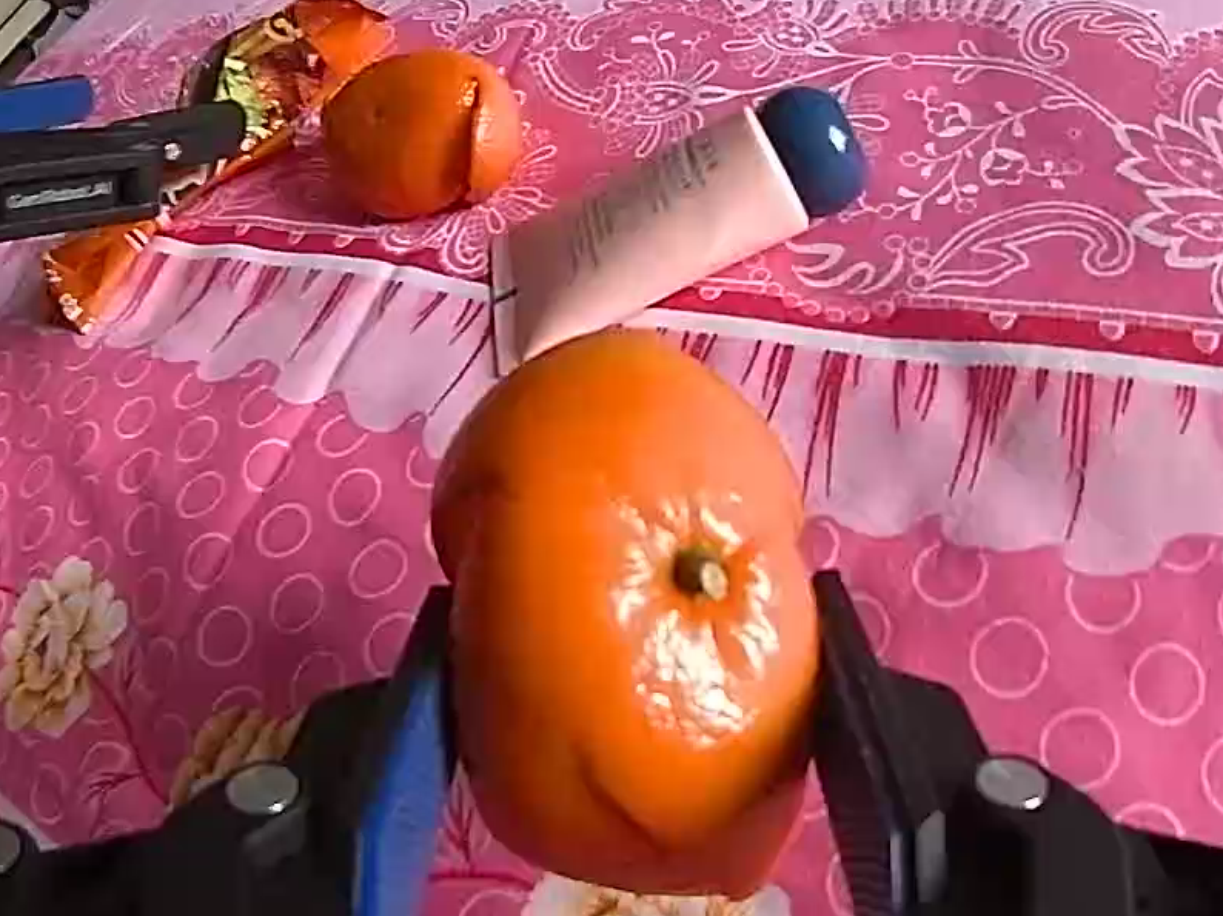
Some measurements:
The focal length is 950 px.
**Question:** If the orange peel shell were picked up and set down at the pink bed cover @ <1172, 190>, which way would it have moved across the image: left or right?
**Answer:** right

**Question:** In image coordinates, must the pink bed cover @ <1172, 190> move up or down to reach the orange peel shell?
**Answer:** down

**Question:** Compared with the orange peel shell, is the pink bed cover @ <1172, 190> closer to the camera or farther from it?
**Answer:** farther

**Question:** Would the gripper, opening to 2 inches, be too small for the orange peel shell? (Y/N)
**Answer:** N

